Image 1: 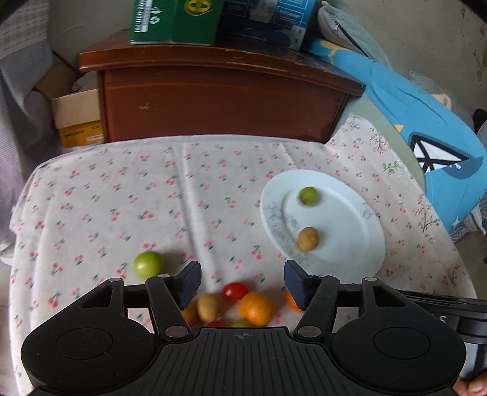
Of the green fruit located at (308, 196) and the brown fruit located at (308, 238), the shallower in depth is the brown fruit.
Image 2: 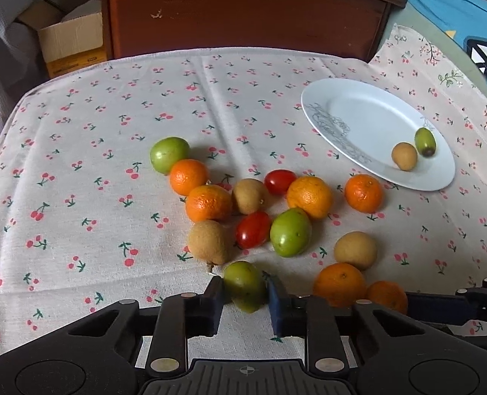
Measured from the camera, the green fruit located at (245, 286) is 139 millimeters away.
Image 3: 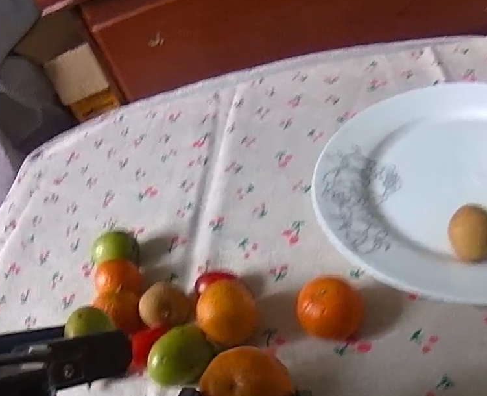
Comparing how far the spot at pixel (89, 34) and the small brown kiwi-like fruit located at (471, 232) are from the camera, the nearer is the small brown kiwi-like fruit located at (471, 232).
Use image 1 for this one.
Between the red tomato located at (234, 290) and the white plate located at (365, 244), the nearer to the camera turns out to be the red tomato.
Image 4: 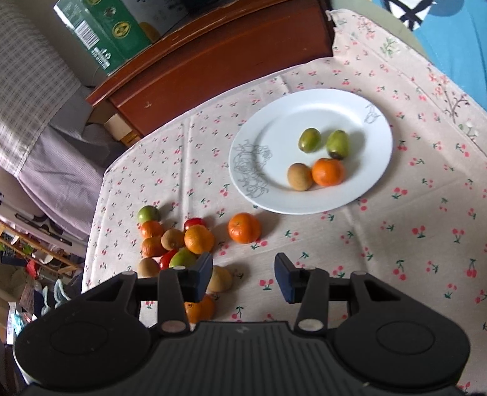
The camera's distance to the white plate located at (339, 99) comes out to 282 millimeters.
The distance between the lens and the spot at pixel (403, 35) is 164 millimeters.
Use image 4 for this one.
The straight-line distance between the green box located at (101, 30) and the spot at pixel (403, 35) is 434 millimeters.
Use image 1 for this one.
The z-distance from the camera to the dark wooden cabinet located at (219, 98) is 325 millimeters.
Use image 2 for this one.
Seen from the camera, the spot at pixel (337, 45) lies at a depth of 412 millimeters.
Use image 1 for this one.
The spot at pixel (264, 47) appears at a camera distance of 348 millimeters.
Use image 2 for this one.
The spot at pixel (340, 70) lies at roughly 403 millimeters from the camera.
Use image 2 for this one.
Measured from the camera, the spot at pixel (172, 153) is 206 millimeters away.
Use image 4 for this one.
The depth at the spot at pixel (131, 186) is 405 millimeters.
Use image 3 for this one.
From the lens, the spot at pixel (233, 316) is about 231 millimeters away.
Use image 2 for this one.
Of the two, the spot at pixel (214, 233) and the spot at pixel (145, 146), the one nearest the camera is the spot at pixel (214, 233).
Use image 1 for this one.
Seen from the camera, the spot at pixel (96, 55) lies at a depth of 193 millimeters.
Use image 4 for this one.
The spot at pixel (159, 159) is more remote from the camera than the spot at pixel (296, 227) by 181 millimeters.
